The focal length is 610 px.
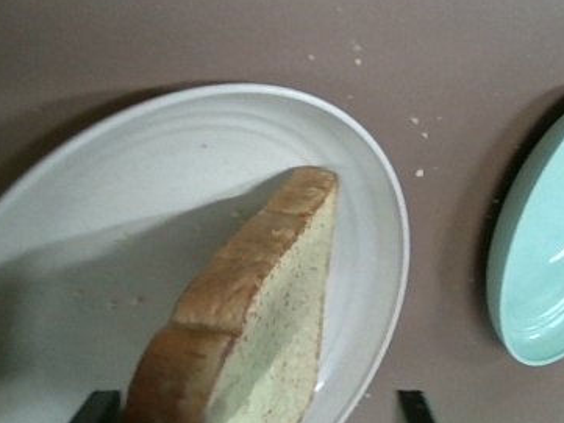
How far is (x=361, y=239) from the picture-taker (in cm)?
27.5

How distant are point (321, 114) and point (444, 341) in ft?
0.700

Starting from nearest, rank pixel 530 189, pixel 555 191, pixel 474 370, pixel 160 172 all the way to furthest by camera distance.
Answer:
1. pixel 160 172
2. pixel 530 189
3. pixel 555 191
4. pixel 474 370

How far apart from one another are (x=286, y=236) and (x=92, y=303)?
0.248 feet

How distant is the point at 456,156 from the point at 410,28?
3.24 inches

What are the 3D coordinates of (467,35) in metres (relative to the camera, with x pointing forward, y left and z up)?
(0.288, -0.090, 0.086)

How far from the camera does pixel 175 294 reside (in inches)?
9.15

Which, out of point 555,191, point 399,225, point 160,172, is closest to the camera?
point 160,172

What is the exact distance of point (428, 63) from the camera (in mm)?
279

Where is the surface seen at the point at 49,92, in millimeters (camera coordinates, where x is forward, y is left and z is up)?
(186, 72, 37)

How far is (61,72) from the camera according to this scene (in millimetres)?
186

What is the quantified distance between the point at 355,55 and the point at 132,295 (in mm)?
131

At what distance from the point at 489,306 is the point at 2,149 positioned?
11.49 inches

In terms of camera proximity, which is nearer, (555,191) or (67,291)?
(67,291)

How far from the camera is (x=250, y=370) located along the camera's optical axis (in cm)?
16.4

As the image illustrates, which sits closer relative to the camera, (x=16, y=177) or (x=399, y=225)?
(x=16, y=177)

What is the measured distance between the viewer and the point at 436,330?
1.208 ft

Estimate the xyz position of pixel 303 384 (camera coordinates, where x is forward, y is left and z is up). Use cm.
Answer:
(24.1, -0.9, -6.8)

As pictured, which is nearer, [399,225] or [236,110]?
[236,110]

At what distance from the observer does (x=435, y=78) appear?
285mm

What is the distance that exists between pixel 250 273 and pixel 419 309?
20.8 cm

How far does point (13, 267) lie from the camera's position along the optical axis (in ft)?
0.612

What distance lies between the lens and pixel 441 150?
308mm
